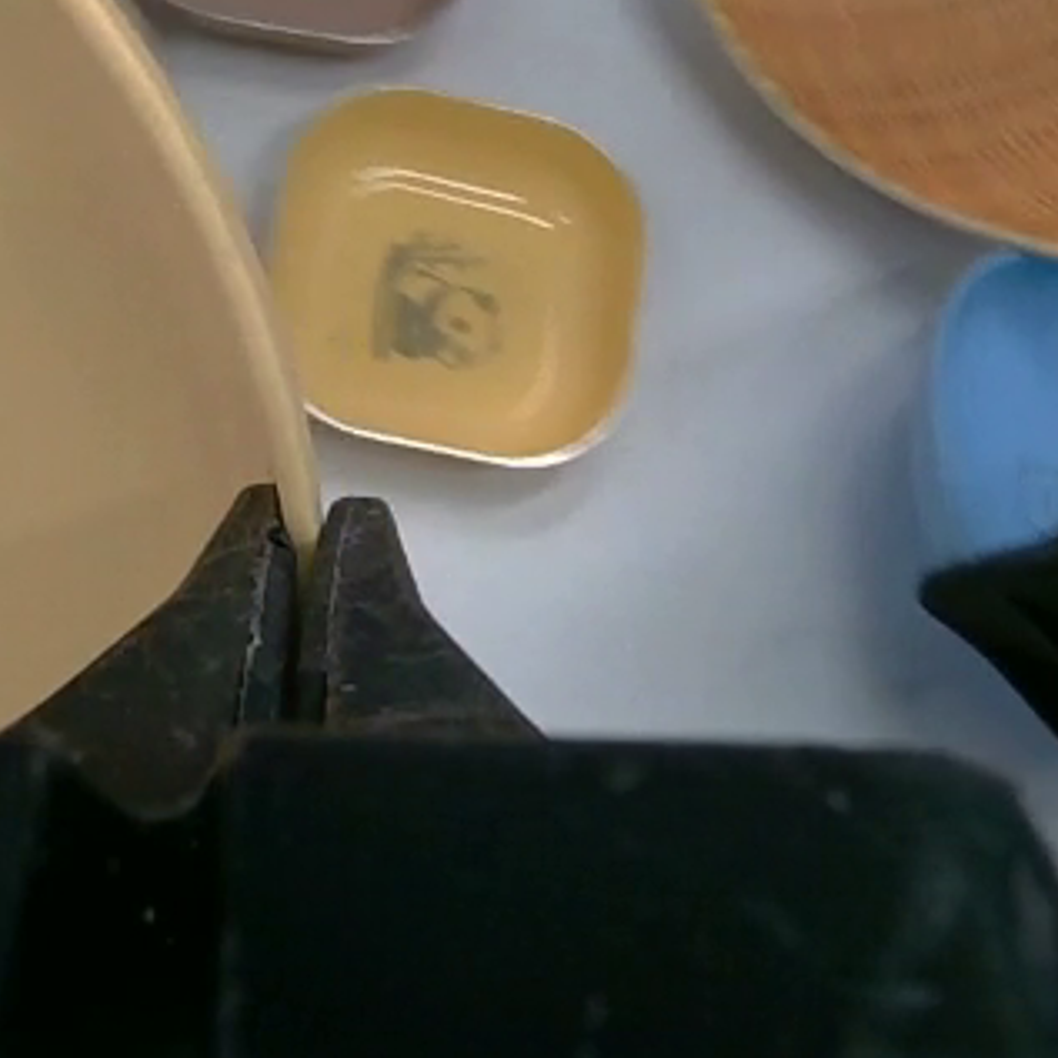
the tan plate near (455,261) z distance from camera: 52.3 centimeters
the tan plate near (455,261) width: 14.0 centimeters
